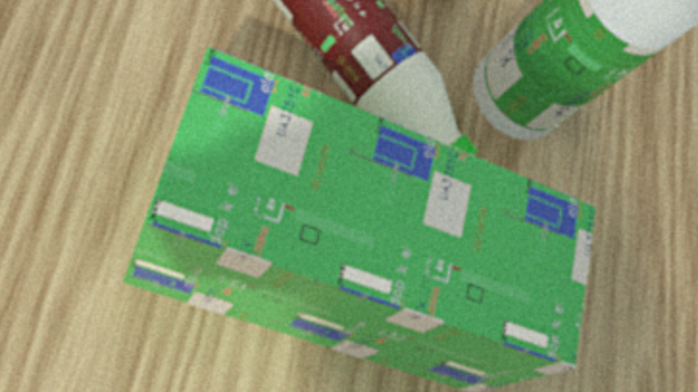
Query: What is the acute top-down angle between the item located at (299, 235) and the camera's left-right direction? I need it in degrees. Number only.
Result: 14
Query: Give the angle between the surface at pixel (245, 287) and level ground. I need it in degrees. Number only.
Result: 90
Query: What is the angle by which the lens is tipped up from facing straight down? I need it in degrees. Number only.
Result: 28
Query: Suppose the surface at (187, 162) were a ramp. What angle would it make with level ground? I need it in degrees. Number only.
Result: 0
